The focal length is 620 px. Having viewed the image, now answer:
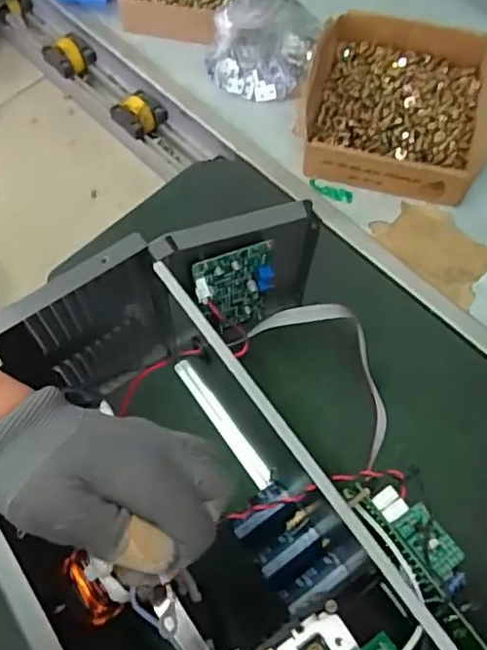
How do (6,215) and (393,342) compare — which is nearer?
(393,342)

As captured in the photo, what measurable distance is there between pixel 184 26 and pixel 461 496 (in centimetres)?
64.4

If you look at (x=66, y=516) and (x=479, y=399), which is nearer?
(x=66, y=516)

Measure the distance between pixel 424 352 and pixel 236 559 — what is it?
26.8cm

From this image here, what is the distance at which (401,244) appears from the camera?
0.681 metres

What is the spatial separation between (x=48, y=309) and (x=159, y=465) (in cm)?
15.8

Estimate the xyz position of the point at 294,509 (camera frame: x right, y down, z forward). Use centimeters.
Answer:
(3.9, 14.3, 48.3)

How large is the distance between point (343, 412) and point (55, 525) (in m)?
0.370

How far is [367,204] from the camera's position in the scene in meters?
0.693

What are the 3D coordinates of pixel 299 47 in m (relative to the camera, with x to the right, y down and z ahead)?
(0.068, -0.342, 0.761)

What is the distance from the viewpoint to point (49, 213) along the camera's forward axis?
2.654 feet

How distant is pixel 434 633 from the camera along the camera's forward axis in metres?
0.339

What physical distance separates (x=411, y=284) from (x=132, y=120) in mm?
410

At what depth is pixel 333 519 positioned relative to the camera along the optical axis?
1.576 feet

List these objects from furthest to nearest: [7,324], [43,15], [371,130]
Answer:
[43,15]
[371,130]
[7,324]

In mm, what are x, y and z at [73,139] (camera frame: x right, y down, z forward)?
(-234, -254, 835)

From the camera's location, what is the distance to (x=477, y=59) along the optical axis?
75.4 cm

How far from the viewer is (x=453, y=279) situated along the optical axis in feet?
2.138

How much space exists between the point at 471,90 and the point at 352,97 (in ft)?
0.478

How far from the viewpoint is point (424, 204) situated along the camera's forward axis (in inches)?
27.41

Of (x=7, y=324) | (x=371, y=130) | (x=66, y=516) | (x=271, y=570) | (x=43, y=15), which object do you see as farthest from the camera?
(x=43, y=15)

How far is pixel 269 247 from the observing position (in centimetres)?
46.7

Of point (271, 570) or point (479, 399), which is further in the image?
point (479, 399)
